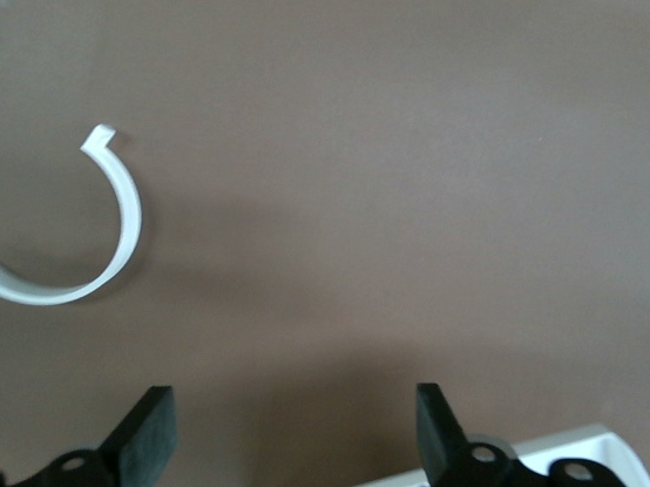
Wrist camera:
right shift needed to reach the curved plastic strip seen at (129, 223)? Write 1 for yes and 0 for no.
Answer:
0
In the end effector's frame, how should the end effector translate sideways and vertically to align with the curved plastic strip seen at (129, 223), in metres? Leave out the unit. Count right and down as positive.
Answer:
-0.167, -0.044
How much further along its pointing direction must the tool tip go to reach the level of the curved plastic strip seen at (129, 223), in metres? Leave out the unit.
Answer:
0.251
